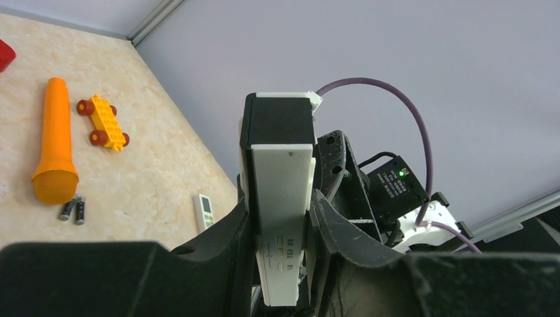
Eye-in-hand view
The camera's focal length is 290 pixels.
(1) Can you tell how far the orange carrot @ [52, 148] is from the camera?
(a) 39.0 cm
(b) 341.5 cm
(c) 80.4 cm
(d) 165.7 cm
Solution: a
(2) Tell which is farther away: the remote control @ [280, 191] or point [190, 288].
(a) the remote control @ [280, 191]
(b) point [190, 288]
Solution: a
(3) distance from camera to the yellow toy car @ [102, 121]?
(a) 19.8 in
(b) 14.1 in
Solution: a
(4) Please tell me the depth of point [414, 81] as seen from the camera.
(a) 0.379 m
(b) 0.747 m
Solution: b
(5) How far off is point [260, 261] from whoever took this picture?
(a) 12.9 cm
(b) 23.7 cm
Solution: a
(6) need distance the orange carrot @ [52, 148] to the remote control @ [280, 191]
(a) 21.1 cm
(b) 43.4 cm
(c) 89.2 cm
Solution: b
